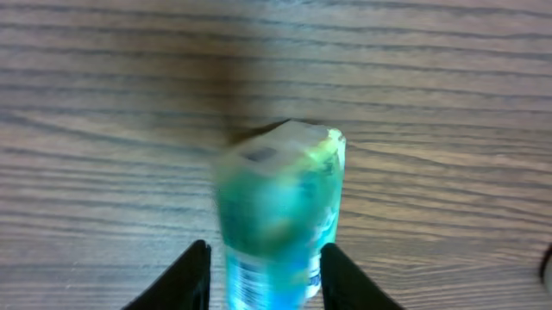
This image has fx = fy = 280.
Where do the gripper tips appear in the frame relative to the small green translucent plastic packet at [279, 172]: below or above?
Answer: below
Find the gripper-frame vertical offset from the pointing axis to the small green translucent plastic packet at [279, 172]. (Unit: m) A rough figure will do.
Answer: up 0.02 m
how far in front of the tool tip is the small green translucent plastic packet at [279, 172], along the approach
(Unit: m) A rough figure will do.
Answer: 0.02 m
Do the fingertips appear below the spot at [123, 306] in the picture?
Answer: no
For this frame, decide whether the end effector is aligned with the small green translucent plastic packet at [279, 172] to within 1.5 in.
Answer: yes
